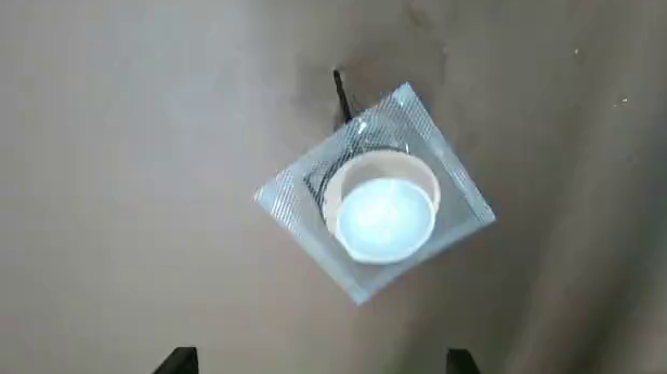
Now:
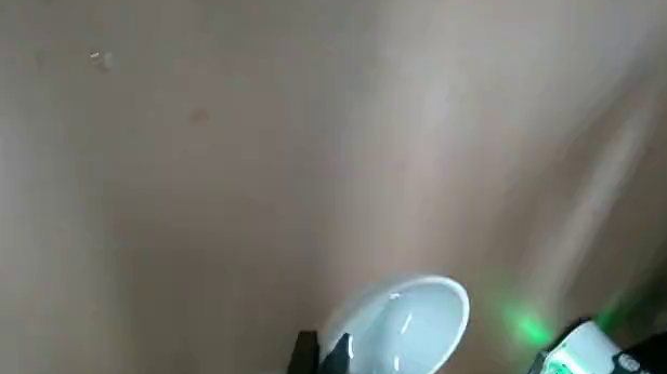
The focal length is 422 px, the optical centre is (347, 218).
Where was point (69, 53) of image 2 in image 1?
[566, 51]
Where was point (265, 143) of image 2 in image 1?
[665, 125]
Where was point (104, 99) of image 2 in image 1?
[572, 84]
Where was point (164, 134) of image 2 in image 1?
[597, 113]
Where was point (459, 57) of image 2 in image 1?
out of view
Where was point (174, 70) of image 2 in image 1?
[625, 63]
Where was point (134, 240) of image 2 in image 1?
[543, 194]
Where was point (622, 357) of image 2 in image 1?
out of view
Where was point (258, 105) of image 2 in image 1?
out of view
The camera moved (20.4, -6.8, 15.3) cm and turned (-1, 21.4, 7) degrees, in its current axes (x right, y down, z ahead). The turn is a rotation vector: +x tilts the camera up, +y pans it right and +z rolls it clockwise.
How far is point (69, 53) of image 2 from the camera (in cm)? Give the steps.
In image 1: (566, 51)
Lens distortion: small
With the camera's turn undone = (566, 51) rotated by (1, -21.4, -7) degrees = (373, 46)
Parallax in x = 373 - 69 = 304 px
Pixels from centre = 373 - 347 = 26 px
Depth = (focal length * move right - pixels from centre * move ahead) / parallax = (422 * 20.4 - 26 * 15.3) / 304 = (8608.8 - 397.8) / 304 = 8211 / 304 = 27.0 cm
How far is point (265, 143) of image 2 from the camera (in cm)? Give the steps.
In image 1: (665, 125)
Lens distortion: small
With the camera's turn undone = (665, 125) rotated by (1, -21.4, -7) degrees = (455, 110)
Parallax in x = 455 - 265 = 190 px
Pixels from centre = 455 - 347 = 108 px
Depth = (focal length * move right - pixels from centre * move ahead) / parallax = (422 * 20.4 - 108 * 15.3) / 190 = (8608.8 - 1652.4) / 190 = 6956.4 / 190 = 36.6 cm
